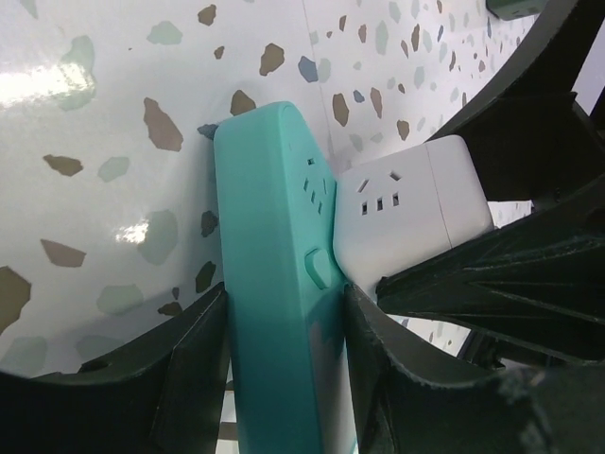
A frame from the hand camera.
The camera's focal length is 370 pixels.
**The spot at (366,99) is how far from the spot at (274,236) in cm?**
14.7

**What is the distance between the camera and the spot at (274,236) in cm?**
12.3

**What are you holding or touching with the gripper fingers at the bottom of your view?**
I'm gripping a long teal object with slots in one face.

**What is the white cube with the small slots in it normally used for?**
Plugging in electrical devices

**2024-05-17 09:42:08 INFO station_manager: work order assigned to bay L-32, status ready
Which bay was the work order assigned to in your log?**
Bay L-32

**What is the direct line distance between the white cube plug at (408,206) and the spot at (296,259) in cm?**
4.8

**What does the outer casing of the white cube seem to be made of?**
Hard plastic

